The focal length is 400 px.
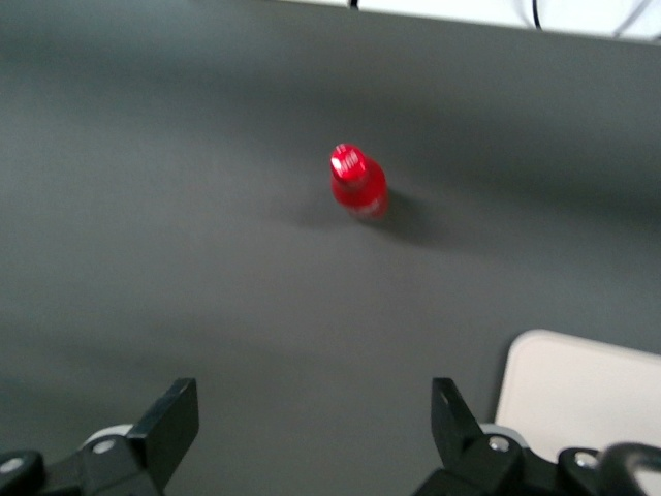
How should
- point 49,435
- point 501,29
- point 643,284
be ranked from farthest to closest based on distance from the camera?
point 49,435 → point 501,29 → point 643,284

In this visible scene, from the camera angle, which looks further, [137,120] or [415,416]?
[137,120]

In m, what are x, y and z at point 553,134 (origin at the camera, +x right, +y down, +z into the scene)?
(0.253, -0.132, 0.458)

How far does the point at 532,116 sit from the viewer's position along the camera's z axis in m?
0.462

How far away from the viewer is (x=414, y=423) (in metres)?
0.461

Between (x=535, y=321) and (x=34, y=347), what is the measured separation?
2.080 ft

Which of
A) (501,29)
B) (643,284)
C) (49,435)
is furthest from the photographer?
(49,435)

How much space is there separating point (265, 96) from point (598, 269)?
0.445m

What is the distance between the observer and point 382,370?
46.8cm

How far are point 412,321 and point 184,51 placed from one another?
45.4 cm

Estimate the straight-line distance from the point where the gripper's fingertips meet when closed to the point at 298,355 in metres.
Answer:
0.337

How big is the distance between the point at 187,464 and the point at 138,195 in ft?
1.137

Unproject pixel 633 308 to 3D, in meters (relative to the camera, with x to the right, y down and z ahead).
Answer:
(0.332, 0.067, 0.438)

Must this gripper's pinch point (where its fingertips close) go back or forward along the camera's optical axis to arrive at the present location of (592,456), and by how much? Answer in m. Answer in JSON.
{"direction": "back", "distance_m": 0.068}

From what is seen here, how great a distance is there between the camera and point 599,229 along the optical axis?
44.7cm

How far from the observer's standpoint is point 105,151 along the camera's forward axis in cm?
52.6

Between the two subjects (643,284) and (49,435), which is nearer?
(643,284)

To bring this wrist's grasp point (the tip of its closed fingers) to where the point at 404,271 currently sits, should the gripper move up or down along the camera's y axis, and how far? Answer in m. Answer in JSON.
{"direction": "up", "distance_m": 0.026}

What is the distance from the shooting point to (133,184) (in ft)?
1.701

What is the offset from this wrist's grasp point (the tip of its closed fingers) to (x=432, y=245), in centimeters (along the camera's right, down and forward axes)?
(12.4, -5.7, 31.4)

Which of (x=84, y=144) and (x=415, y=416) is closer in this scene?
(x=415, y=416)

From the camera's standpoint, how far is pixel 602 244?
17.56 inches

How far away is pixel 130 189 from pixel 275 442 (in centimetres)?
37.1

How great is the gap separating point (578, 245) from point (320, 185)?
1.005 feet

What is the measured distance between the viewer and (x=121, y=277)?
1.687 feet

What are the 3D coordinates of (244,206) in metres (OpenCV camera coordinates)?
(-0.114, -0.053, 0.499)

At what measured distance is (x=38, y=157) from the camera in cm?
53.8
